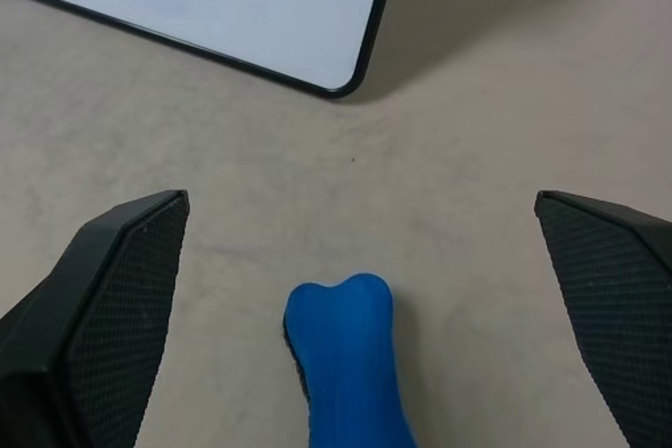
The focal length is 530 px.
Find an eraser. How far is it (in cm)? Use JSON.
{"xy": [353, 372], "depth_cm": 15.4}
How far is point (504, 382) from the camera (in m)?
0.167
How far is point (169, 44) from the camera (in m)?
0.238
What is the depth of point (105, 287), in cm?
6.5
